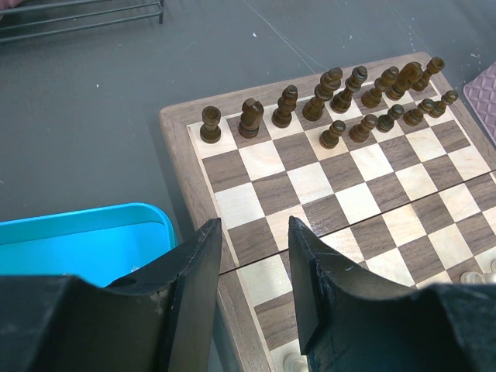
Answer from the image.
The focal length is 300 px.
- If this image were projected onto a see-through screen, is the blue tray at (98, 244) on the left or right for viewers behind the screen?
- Right.
- From the camera's own point of view, is the board at (401, 201) toward its right or left?
- Right.
